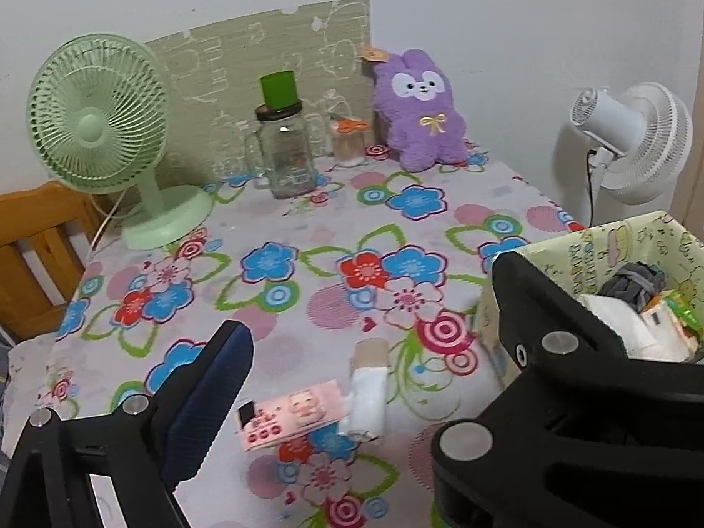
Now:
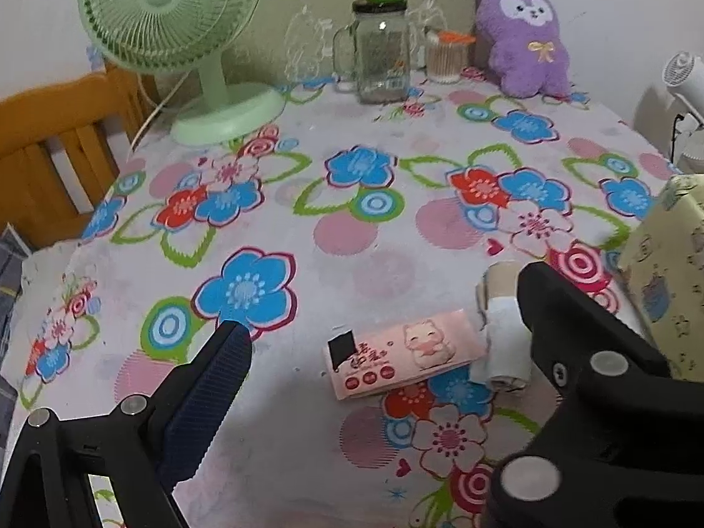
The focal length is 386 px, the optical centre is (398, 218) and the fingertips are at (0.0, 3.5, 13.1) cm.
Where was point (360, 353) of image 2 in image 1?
[257, 416]
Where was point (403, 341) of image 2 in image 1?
[288, 406]
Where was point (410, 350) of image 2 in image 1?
[292, 413]
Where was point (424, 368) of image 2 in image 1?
[302, 425]
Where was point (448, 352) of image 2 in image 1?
[320, 413]
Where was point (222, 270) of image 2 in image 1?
[165, 358]
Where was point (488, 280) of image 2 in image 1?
[356, 355]
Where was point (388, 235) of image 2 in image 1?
[284, 322]
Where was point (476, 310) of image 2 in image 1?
[348, 378]
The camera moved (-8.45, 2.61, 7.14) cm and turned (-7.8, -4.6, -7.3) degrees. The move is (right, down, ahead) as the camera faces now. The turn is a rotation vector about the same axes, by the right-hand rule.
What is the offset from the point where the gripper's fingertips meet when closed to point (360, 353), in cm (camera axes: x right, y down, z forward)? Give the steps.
Same point in image 1: (257, 416)
Lens distortion: too large to triangulate
Depth ≈ 22.1 cm
Right of the camera ≈ -2.3 cm
Down from the camera ≈ 8.1 cm
Offset = (right, down, depth) − fingertips = (-2.3, 8.1, 22.1) − (0.0, 3.5, 13.1) = (-2.3, 4.6, 9.0) cm
If I closed now, would that point be between the fingertips? no
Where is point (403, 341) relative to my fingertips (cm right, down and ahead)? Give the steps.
Same point in image 1: (288, 406)
Lens distortion: too large to triangulate
Depth ≈ 22.6 cm
Right of the camera ≈ 0.3 cm
Down from the camera ≈ 7.5 cm
Offset = (right, down, depth) − fingertips = (0.3, 7.5, 22.6) − (0.0, 3.5, 13.1) = (0.3, 4.0, 9.5) cm
If I closed now, would that point be between the fingertips? no
